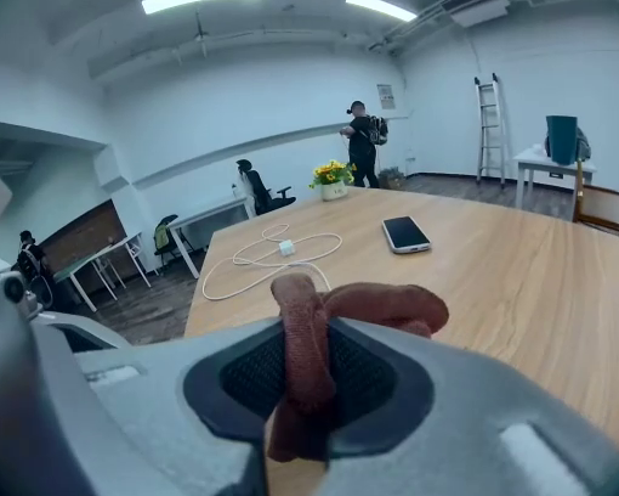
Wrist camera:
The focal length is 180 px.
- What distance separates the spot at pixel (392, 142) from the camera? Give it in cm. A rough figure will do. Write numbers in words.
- Three hundred thirty centimetres
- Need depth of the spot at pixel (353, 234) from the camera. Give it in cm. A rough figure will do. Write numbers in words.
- Forty-eight centimetres
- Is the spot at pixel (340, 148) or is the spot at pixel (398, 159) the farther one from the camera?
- The spot at pixel (398, 159)
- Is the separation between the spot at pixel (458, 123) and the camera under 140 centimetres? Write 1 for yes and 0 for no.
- 0
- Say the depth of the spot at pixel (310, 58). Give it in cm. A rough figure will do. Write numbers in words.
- Two hundred twelve centimetres
